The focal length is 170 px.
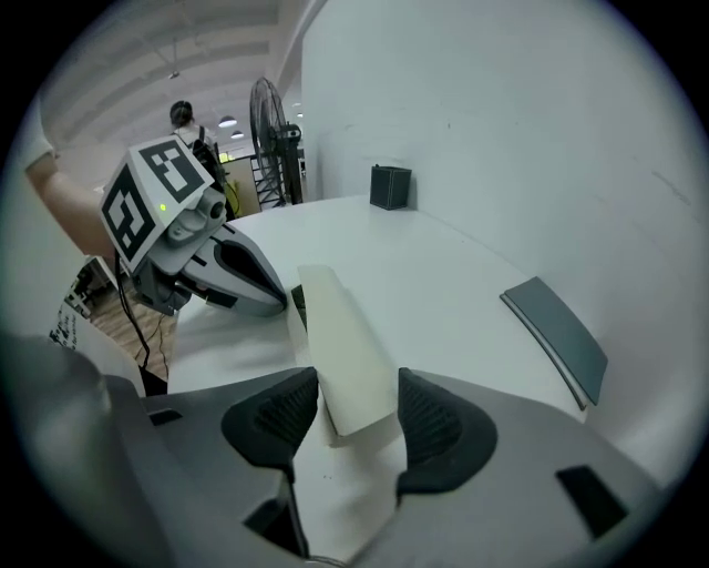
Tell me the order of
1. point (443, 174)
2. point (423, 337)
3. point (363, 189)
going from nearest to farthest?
point (423, 337)
point (443, 174)
point (363, 189)

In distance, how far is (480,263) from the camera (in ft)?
0.96

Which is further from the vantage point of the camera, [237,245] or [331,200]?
[331,200]

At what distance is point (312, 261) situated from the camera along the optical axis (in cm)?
28.7

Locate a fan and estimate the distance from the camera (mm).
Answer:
[265,140], 748 mm

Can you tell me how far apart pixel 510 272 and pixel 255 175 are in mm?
3187

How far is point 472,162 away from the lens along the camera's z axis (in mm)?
298

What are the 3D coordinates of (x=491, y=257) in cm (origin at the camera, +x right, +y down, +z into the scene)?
(30.0, -5.9, 30.9)

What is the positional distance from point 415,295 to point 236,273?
8.63 inches

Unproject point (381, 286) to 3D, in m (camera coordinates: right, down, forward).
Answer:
(0.038, 0.003, 0.241)

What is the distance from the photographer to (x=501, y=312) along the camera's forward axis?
0.20m

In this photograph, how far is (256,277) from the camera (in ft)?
0.56

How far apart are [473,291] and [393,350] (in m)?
0.17

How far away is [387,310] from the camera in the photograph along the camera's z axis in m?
0.21

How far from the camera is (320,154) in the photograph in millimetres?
1057

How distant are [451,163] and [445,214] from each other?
139mm

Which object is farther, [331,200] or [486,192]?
[331,200]

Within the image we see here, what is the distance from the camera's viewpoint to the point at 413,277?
25.7 centimetres
